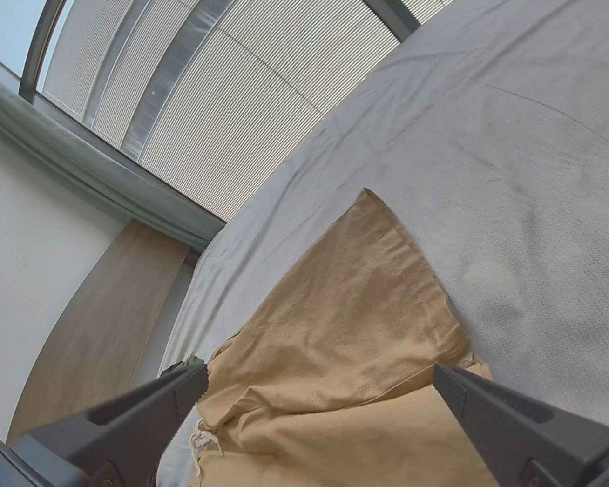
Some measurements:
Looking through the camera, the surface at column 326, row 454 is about 6.0 in away.
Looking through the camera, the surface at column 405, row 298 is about 7.9 in away.
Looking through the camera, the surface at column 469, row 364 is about 5.2 in away.
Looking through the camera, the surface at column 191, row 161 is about 46.2 in away.
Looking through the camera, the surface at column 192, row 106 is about 39.6 in away.
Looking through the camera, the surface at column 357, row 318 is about 9.2 in away.
